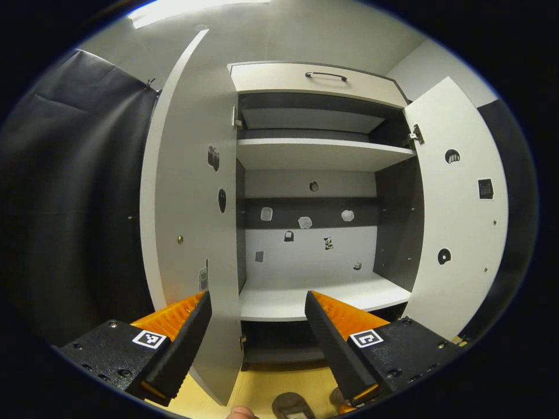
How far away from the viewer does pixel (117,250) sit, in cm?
45.7 centimetres
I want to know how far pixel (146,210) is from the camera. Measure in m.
0.106 metres
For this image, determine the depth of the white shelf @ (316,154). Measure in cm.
47.1 centimetres
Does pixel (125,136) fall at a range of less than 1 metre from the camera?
yep
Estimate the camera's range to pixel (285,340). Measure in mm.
451 millimetres
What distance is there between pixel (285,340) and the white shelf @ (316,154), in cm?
63.8 centimetres
